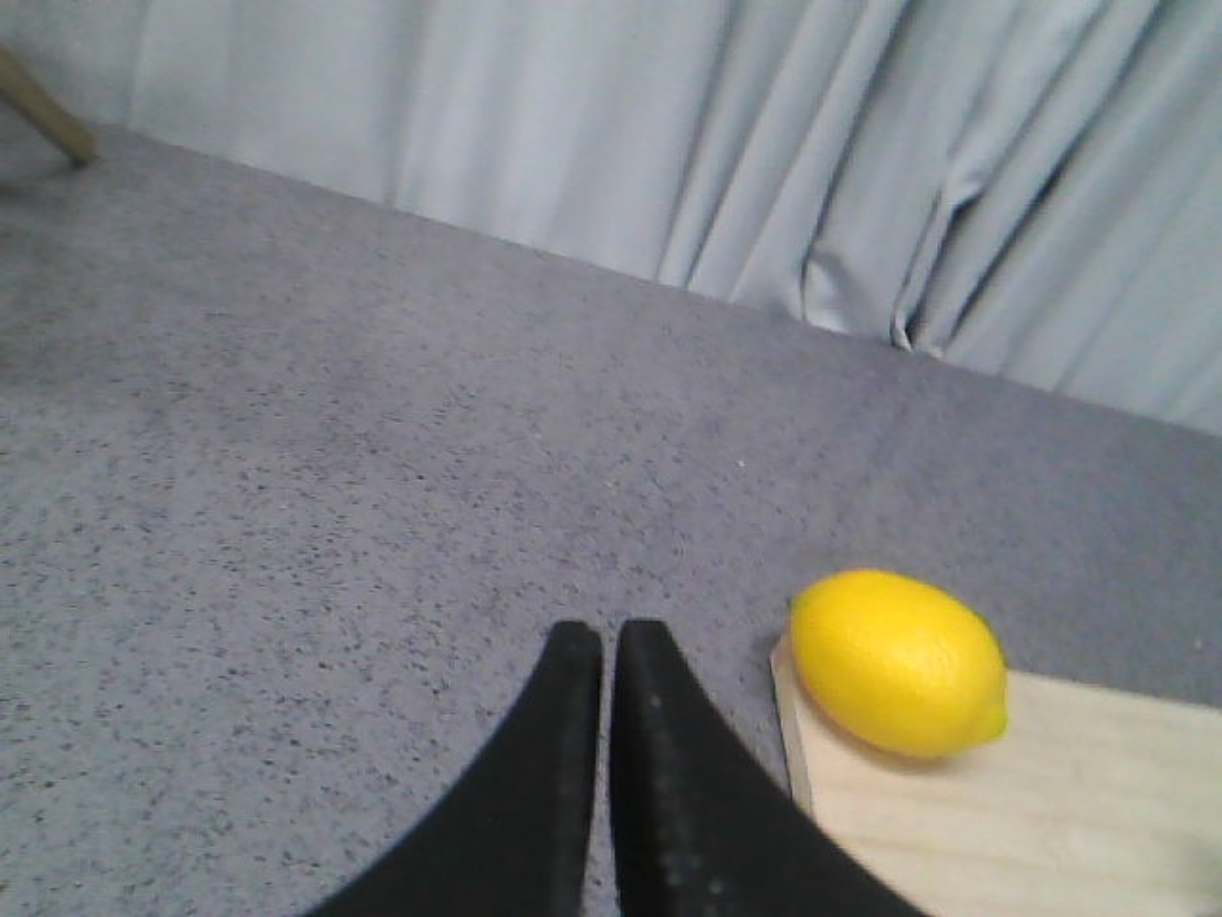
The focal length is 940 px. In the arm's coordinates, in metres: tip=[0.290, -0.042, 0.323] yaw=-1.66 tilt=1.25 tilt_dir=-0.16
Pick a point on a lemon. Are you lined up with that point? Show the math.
Lemon: pixel (898, 660)
Where the gripper would land if lowered vertically: below the image
Error right in the image: about 0.152 m
Error up in the image: about 0.147 m
Image right, in the arm's axes = (cos(yaw), sin(yaw)) = (cos(-1.66), sin(-1.66)) = (-0.089, -0.996)
Image up, in the arm's axes = (-sin(yaw), cos(yaw)) = (0.996, -0.089)
Move = error right * image right + error up * image up = 0.152 * (-0.089, -0.996) + 0.147 * (0.996, -0.089) = (0.133, -0.164) m
New position = tip + move = (0.290, -0.042) + (0.133, -0.164) = (0.423, -0.206) m
Distance to move = sqrt(0.133^2 + (-0.164)^2) = 0.211 m
Lined up (within 0.02 m)? 0.211 >= 0.02, so no
